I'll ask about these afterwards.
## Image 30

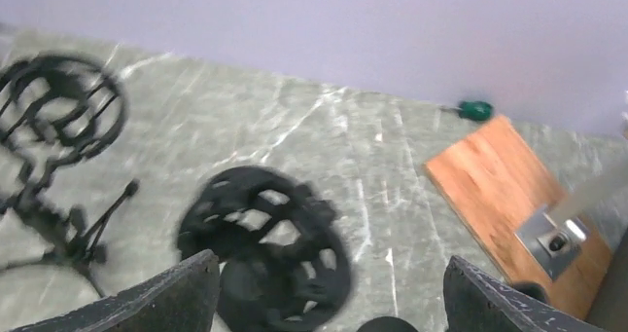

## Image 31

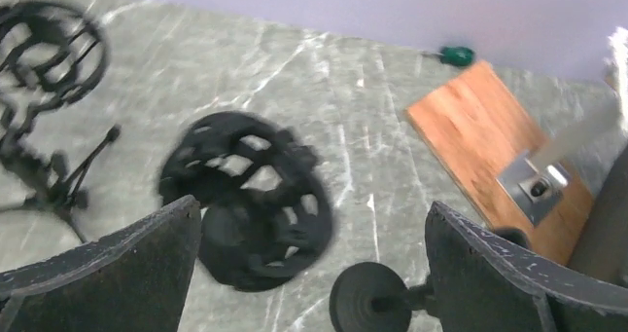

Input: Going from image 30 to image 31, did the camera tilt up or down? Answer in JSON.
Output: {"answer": "down"}
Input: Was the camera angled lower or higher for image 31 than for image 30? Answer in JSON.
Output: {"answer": "lower"}
